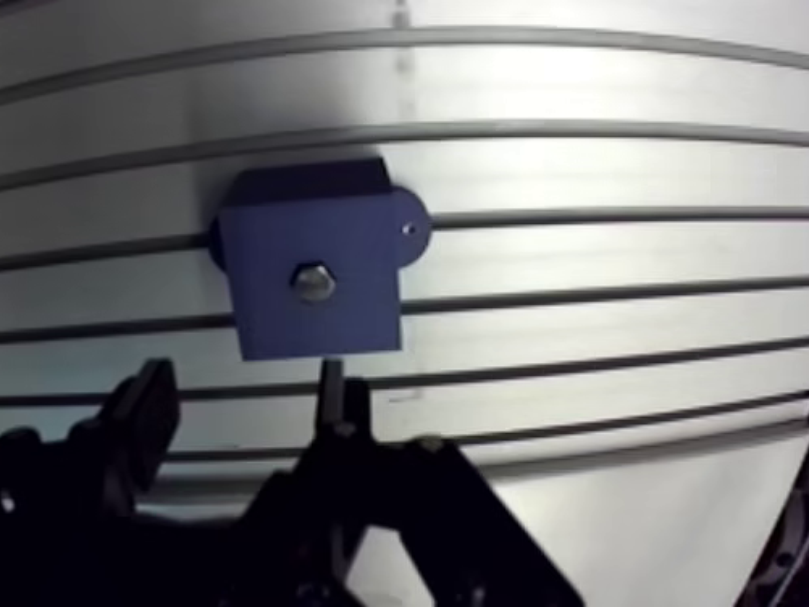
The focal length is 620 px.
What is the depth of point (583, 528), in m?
0.428
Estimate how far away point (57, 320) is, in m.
0.352
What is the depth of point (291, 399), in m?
0.380
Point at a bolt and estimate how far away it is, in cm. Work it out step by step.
Position in the image: (312, 281)
Edge pixels: (293, 283), (335, 283)
Size in pixels = 335 - 293 = 42 px
True size ~ 1.8 cm
Distance from the camera = focal length * true size / size in pixels = 620 * 1.8 / 42 = 26.6 cm
